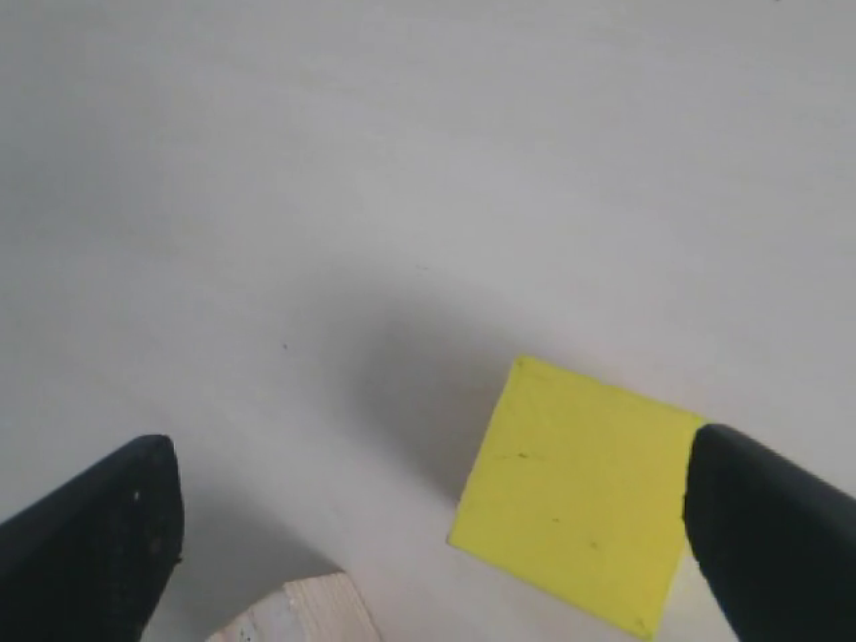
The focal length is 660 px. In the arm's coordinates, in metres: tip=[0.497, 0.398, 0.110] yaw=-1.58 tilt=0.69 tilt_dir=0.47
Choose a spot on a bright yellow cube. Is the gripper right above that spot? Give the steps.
Bright yellow cube: pixel (579, 510)
Spot straight below the gripper: (521, 473)
Offset right in the image ~ 0.016 m
Offset up in the image ~ -0.010 m
Image right, in the arm's axes = (cos(yaw), sin(yaw)) = (cos(-1.58), sin(-1.58)) = (-0.009, -1.000)
Image up, in the arm's axes = (-sin(yaw), cos(yaw)) = (1.000, -0.009)
Move = offset right * image right + offset up * image up = 0.016 * (-0.009, -1.000) + (-0.010) * (1.000, -0.009) = (-0.010, -0.016) m
Goal = tip + move = (0.497, 0.398) + (-0.010, -0.016) = (0.487, 0.382) m
Length of the move = sqrt((-0.010)**2 + (-0.016)**2) = 0.019 m
Lined up (within 0.02 m)? 0.019 < 0.02, so yes
